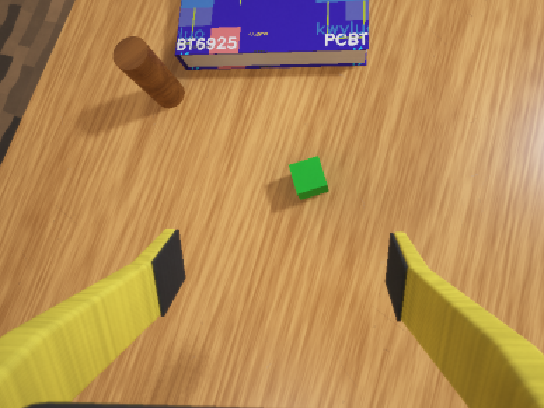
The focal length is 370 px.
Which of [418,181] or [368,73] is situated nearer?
[418,181]

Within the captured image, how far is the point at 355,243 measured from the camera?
250mm

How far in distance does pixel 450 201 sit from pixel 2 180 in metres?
0.345

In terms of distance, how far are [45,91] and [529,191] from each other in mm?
380

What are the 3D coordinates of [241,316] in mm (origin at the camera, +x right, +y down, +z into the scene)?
(-20, 77, 256)

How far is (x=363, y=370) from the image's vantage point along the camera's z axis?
23.4 centimetres

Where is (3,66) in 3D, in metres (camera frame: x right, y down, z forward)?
(-0.783, -0.403, 1.135)

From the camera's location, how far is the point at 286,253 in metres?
0.257

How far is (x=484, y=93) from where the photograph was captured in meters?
0.251

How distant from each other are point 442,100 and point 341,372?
20.1 cm

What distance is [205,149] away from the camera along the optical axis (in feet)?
0.930

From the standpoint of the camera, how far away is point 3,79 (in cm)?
112.7

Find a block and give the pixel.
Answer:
(309,178)

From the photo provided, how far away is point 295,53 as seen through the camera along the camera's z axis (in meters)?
0.268

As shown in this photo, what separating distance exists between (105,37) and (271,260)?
0.236 meters

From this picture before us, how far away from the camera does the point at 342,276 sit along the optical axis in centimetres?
24.7

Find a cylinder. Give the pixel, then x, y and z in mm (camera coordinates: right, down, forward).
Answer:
(147, 72), at (-82, -87, 249)
